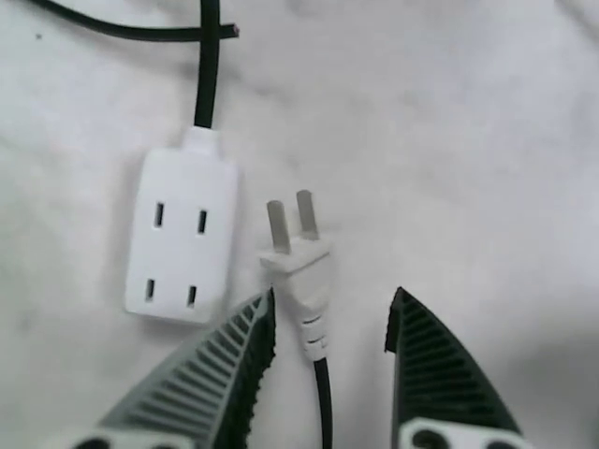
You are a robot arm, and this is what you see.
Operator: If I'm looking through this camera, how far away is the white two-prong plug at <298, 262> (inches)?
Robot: approximately 5.4 in
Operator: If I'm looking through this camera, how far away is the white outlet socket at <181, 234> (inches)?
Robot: approximately 5.3 in
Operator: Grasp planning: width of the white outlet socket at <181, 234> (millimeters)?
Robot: approximately 32 mm
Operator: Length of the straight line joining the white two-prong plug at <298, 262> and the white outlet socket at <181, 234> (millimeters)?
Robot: approximately 39 mm
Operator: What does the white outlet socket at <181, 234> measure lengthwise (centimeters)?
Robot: approximately 6.3 cm
